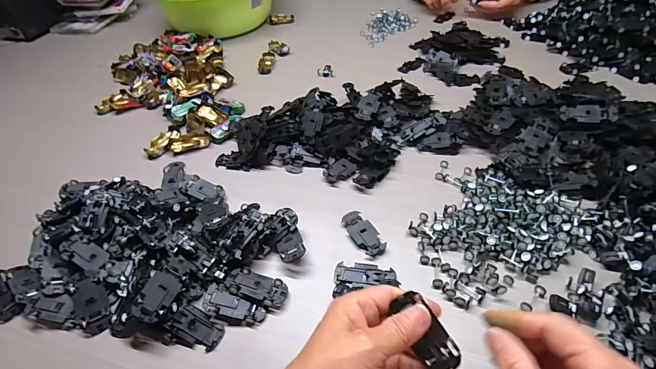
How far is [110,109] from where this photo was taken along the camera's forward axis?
66.9cm

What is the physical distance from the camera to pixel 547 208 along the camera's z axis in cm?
40.5

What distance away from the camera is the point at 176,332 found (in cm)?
35.6

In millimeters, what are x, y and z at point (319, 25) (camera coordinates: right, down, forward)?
(-21, -389, 881)

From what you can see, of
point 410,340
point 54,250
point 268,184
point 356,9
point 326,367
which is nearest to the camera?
point 326,367

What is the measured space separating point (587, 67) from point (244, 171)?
0.637 metres

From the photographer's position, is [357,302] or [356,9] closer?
[357,302]

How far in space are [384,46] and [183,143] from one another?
47.1 centimetres

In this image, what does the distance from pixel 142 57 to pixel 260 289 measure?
63.1cm

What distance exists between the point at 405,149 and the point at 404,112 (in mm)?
79

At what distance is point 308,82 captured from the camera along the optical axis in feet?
2.354

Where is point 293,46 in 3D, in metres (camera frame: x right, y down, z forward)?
(-0.079, -0.311, 0.812)

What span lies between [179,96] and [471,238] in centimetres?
54.5

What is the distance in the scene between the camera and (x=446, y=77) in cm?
66.4

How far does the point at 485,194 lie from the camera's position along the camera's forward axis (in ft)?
1.440

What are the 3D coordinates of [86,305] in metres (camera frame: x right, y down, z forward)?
(-0.254, 0.126, 0.373)

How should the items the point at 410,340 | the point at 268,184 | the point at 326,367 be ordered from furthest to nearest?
the point at 268,184 > the point at 410,340 > the point at 326,367

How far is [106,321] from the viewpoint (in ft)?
1.222

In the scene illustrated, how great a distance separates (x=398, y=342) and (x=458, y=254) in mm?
181

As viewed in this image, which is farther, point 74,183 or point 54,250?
point 74,183

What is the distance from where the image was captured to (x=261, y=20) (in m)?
0.897

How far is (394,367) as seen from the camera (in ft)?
0.957
